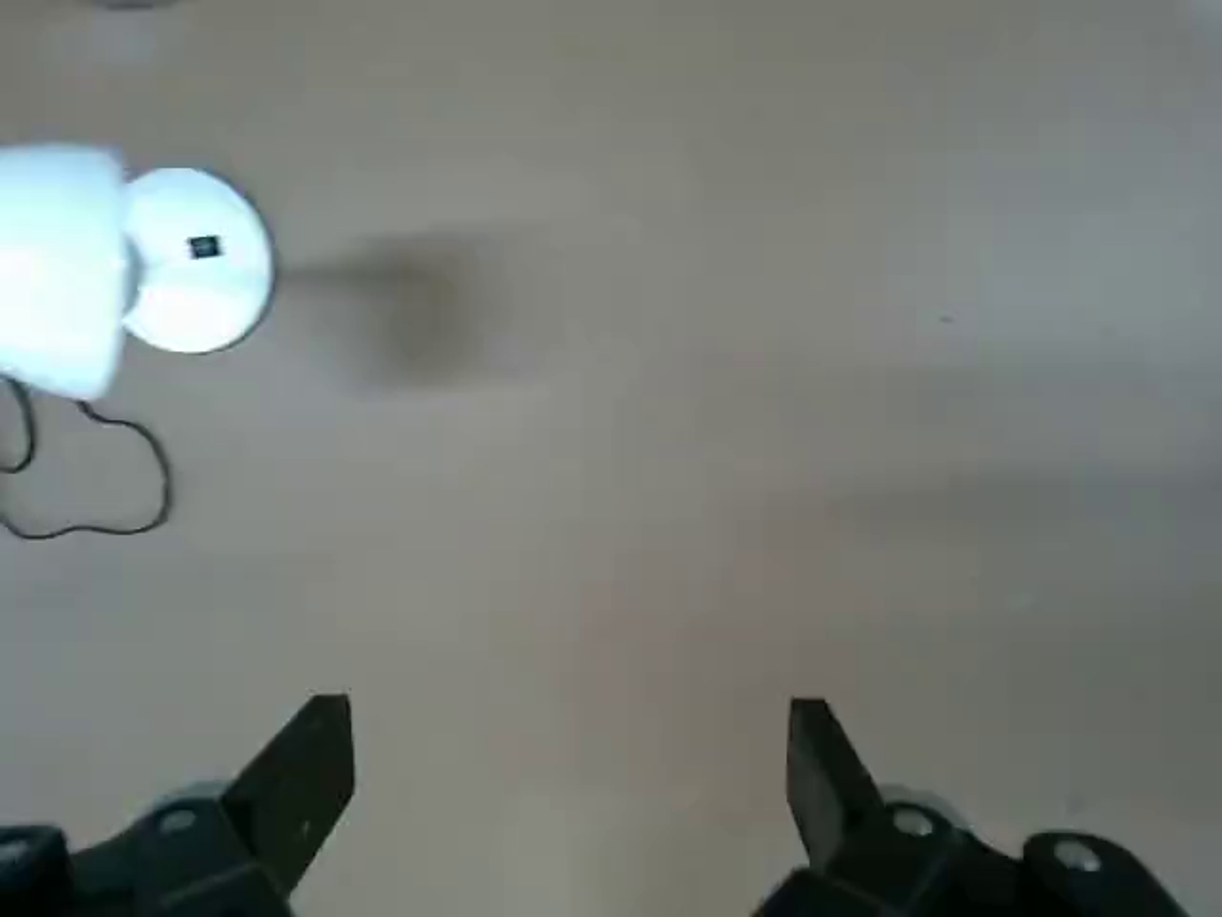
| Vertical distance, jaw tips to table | 42 cm |
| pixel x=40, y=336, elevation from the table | 28 cm |
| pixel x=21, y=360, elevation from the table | 28 cm |
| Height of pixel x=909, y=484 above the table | 0 cm |
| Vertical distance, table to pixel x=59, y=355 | 28 cm |
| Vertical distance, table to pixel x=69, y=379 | 27 cm |
